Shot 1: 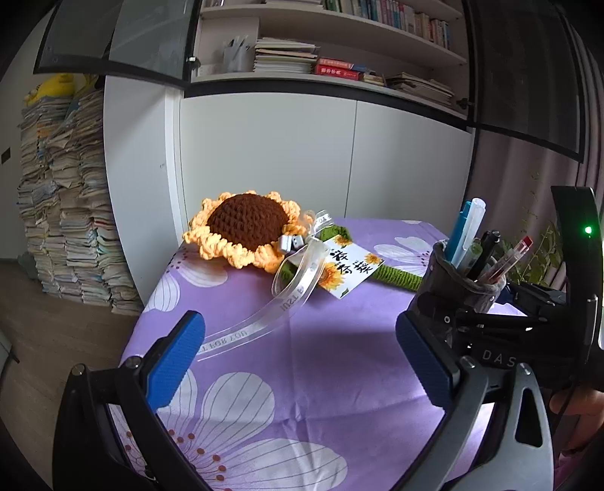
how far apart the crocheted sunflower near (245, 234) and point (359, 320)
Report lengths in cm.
Approximately 19.1 centimeters.
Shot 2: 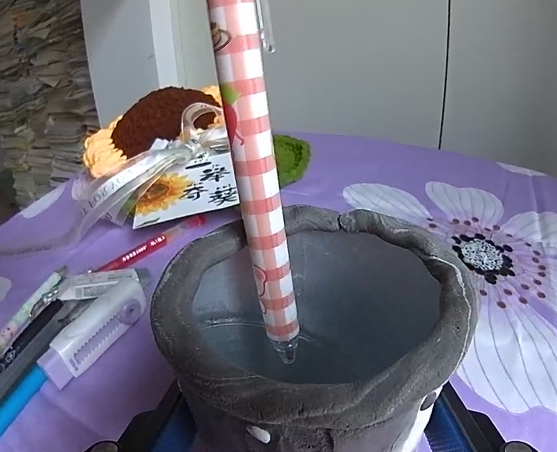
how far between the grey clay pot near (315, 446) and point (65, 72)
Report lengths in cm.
Approximately 119.9 centimeters.
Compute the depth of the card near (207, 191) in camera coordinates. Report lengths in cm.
Approximately 29.1 centimeters.
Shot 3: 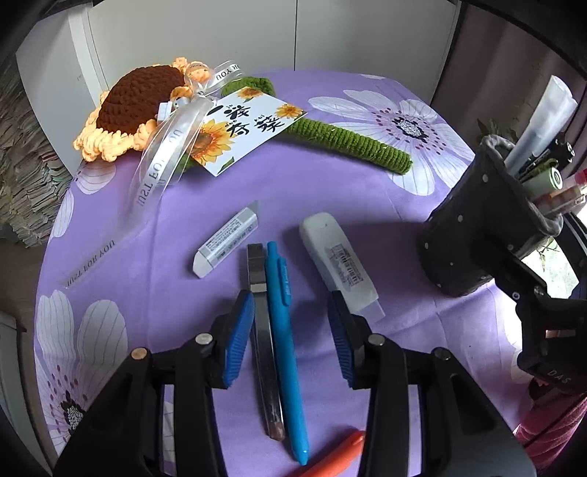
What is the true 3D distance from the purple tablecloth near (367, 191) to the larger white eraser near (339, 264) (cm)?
Approximately 8.3 centimeters.
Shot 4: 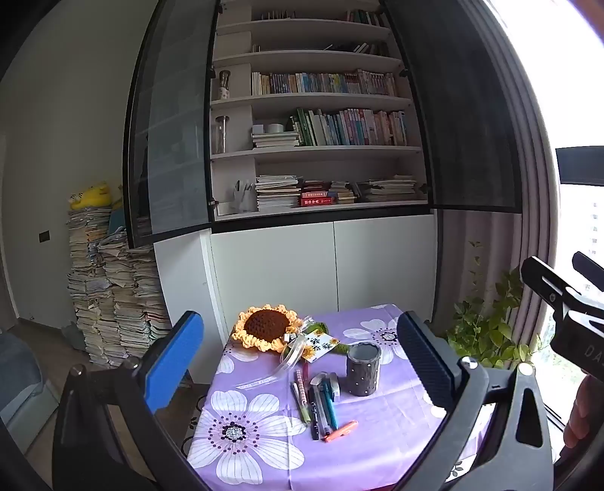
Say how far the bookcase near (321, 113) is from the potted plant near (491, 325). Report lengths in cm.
Approximately 119.5 centimeters.
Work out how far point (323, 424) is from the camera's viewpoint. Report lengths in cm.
Approximately 32.8 centimeters.
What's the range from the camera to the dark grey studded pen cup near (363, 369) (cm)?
Approximately 38.1 centimeters.
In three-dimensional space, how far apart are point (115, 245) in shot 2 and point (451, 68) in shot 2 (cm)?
Approximately 54.7 centimeters.
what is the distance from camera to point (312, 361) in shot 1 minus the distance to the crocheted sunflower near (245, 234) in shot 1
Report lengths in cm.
Approximately -11.4 centimeters.
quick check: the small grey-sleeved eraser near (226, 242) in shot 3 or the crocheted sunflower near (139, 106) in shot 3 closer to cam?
The small grey-sleeved eraser.
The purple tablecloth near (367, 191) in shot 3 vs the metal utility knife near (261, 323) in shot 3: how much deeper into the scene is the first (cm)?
Approximately 6.3 centimeters.
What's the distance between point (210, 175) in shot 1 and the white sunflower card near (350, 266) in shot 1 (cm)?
Approximately 51.9 centimeters.
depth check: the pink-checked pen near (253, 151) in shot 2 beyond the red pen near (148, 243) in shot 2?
No.
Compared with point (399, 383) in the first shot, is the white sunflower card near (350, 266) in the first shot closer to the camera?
No.
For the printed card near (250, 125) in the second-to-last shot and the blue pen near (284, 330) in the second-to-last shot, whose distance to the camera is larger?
The printed card.
